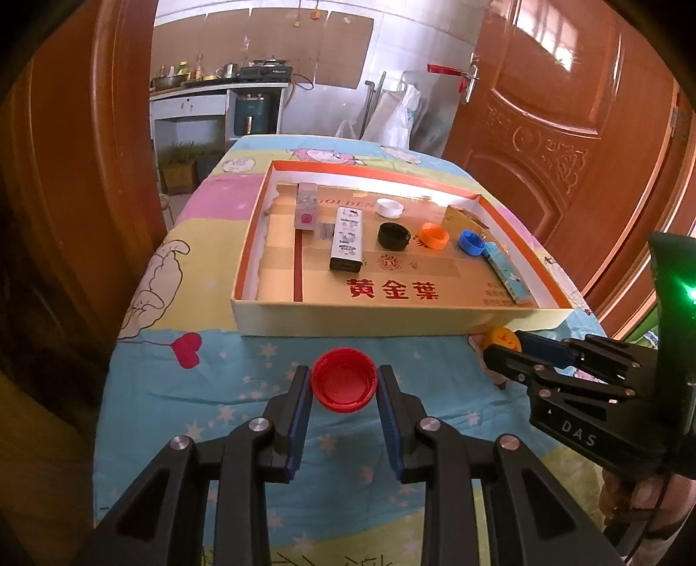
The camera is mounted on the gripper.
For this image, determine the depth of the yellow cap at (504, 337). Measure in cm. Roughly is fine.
17 cm
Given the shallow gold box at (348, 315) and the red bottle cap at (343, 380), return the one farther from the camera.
the shallow gold box
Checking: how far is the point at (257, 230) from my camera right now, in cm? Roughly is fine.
21 cm
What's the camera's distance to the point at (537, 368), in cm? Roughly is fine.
12 cm
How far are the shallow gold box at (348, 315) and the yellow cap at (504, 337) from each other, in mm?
119 mm
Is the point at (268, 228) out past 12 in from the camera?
no
